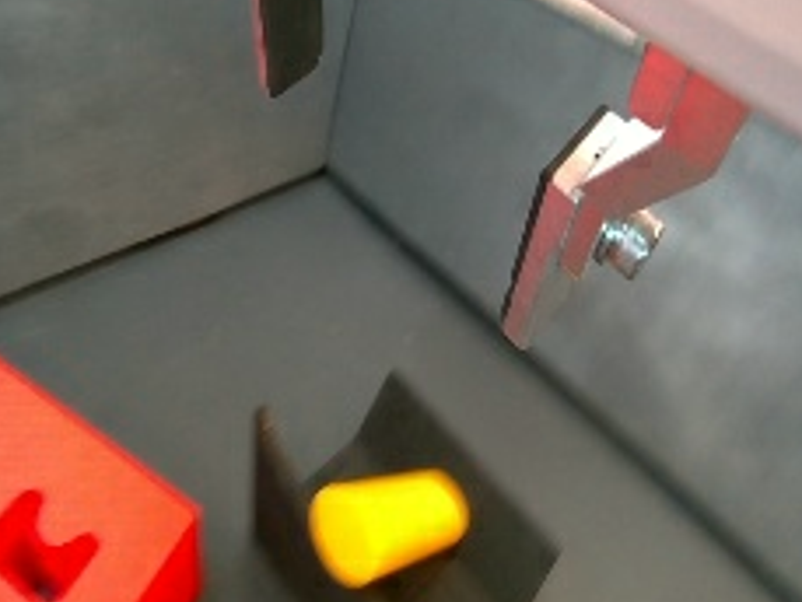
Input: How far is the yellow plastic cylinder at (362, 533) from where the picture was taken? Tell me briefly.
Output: 22 centimetres or so.
